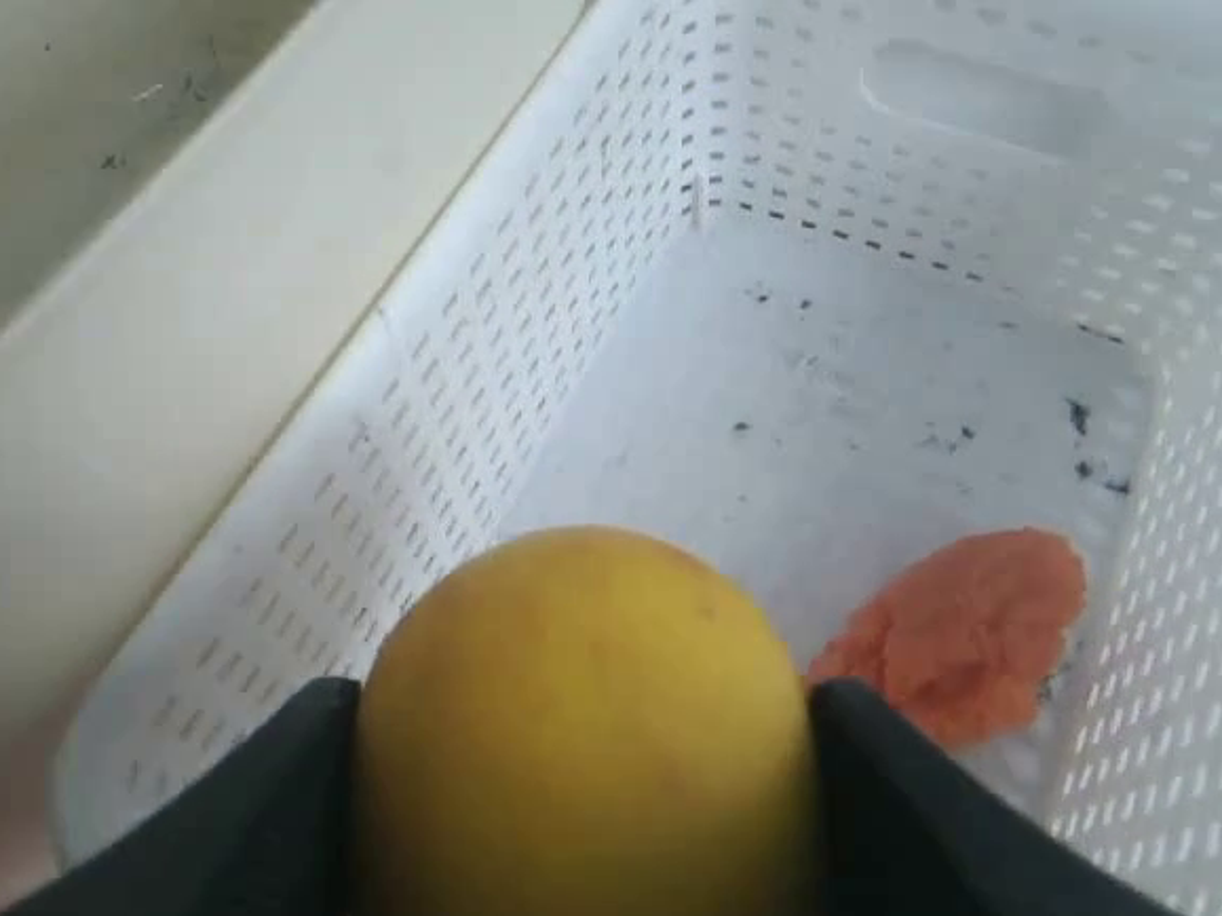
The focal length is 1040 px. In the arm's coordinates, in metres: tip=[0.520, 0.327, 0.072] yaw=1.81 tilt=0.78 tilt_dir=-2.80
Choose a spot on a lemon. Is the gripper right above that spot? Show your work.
Lemon: pixel (585, 699)
Spot straight below the gripper: (575, 741)
Error right in the image ≈ 0.004 m
Error up in the image ≈ -0.001 m
Image right, in the arm's axes = (cos(yaw), sin(yaw)) = (cos(1.81), sin(1.81)) = (-0.237, 0.972)
Image up, in the arm's axes = (-sin(yaw), cos(yaw)) = (-0.972, -0.237)
Move = error right · image right + error up · image up = 0.004 · (-0.237, 0.972) + (-0.001) · (-0.972, -0.237) = (0.000, 0.004) m
New position = tip + move = (0.520, 0.327) + (0.000, 0.004) = (0.520, 0.331) m
Length of the move = √(0.000² + 0.004²) = 0.004 m
Lined up (within 0.02 m)? 0.004 < 0.02, so yes
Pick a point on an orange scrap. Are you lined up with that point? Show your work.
Orange scrap: pixel (955, 636)
Spot straight below the gripper: (575, 741)
Error right in the image ≈ 0.064 m
Error up in the image ≈ 0.031 m
Image right, in the arm's axes = (cos(yaw), sin(yaw)) = (cos(1.81), sin(1.81)) = (-0.237, 0.972)
Image up, in the arm's axes = (-sin(yaw), cos(yaw)) = (-0.972, -0.237)
Move = error right · image right + error up · image up = 0.064 · (-0.237, 0.972) + 0.031 · (-0.972, -0.237) = (-0.045, 0.055) m
New position = tip + move = (0.520, 0.327) + (-0.045, 0.055) = (0.475, 0.382) m
Length of the move = √((-0.045)² + 0.055²) = 0.071 m
Lined up (within 0.02 m)? 0.071 ≥ 0.02, so no
